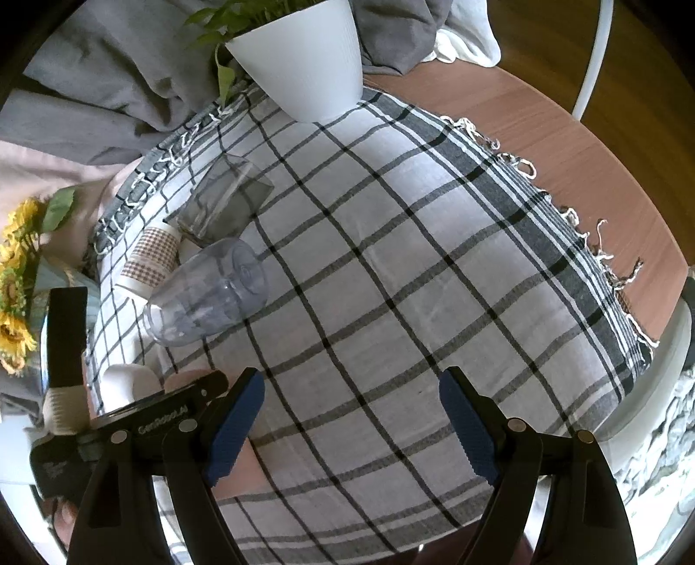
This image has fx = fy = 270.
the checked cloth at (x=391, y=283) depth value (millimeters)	208
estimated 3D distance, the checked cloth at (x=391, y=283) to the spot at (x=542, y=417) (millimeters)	164
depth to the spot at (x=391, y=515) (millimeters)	163
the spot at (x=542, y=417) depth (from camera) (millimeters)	151
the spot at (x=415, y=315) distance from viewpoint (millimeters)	198
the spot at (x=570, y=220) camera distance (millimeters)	174
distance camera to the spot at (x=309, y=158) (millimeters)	264
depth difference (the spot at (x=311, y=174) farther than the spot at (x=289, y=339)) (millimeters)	37
